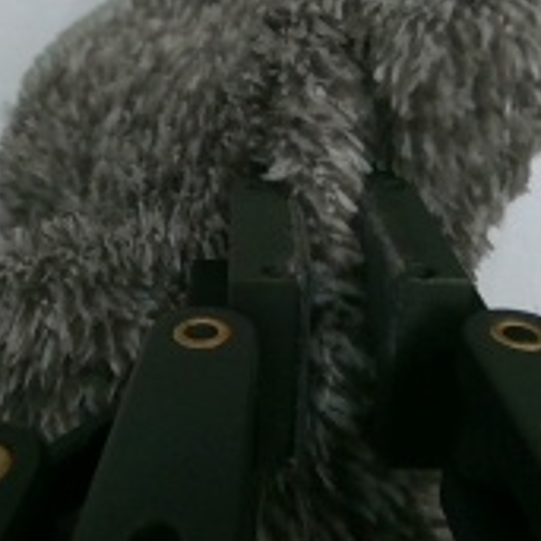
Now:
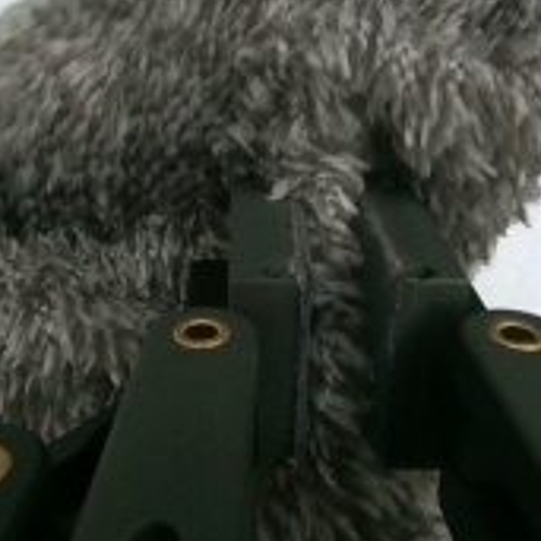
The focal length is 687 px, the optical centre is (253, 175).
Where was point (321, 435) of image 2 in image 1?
moved
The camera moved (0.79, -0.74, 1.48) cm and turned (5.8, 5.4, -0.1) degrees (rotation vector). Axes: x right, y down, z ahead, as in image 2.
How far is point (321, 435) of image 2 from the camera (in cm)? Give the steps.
Match in image 1: it moved, so can't triangulate
Depth by eye ≈ 8.8 cm
